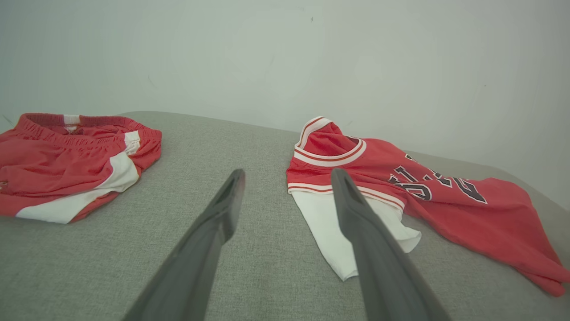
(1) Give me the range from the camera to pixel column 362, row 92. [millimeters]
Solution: approximately 646mm
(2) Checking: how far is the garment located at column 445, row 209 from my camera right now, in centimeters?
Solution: approximately 29.4cm
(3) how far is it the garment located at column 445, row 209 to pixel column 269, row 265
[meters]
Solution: approximately 0.258m
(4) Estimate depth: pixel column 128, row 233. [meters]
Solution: approximately 0.211m
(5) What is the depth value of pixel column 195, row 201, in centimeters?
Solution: approximately 25.6cm
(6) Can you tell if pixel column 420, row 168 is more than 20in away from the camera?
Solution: nope
